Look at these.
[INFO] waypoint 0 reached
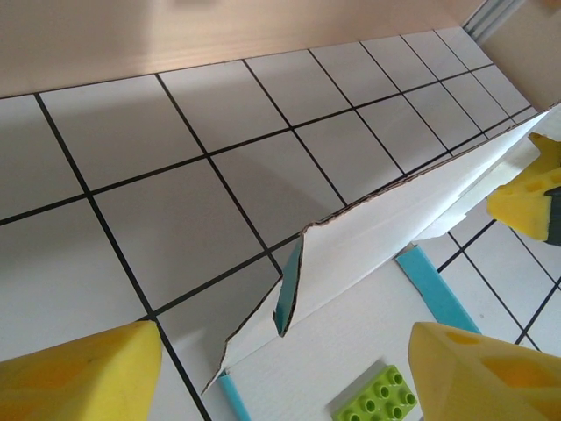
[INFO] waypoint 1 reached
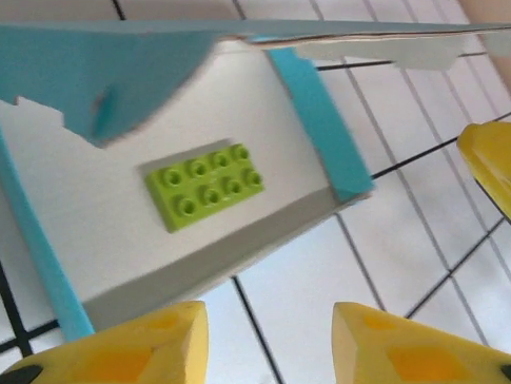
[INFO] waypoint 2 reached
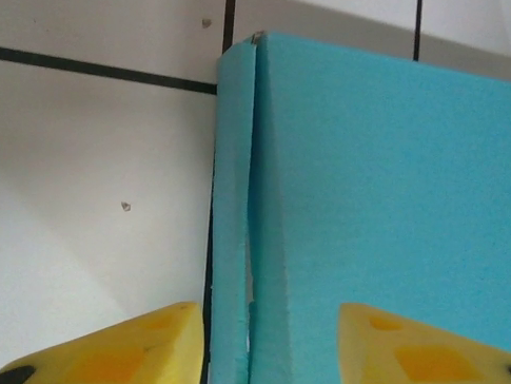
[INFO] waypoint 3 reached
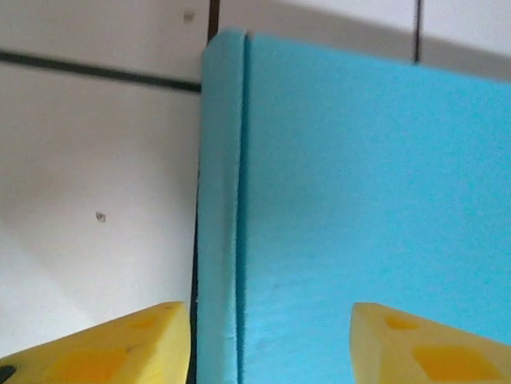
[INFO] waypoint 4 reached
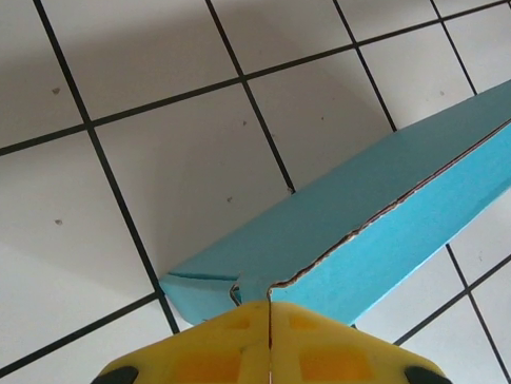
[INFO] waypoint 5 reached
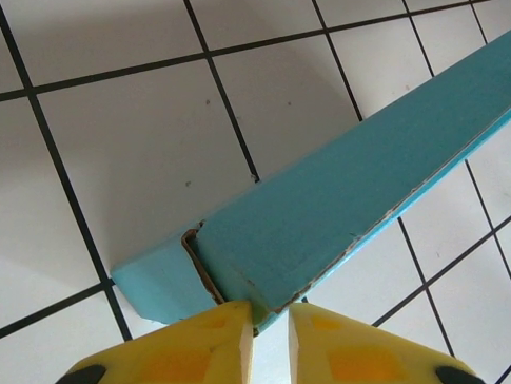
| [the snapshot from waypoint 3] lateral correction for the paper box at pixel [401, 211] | right |
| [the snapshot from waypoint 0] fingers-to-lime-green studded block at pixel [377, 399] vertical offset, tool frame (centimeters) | down: 16.2 |
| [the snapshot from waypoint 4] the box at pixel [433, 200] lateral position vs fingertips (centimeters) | right: 5.5 |
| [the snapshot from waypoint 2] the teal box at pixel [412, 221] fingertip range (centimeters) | 7.6 |
